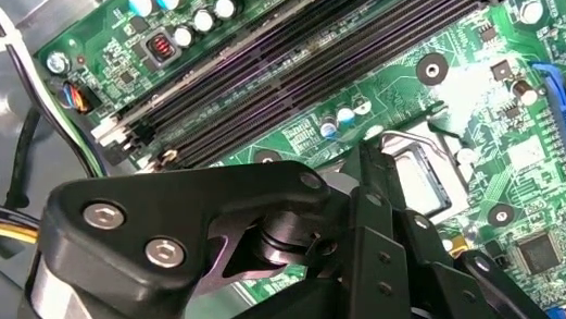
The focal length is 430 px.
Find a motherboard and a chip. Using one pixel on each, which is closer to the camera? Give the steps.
Motherboard: at (330, 46), depth: about 15.4 cm
Chip: at (538, 250), depth: about 20.1 cm
Comparison: 15.4 < 20.1
Closer: motherboard
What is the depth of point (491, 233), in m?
0.199
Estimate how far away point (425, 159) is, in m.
0.176
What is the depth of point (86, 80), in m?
0.162
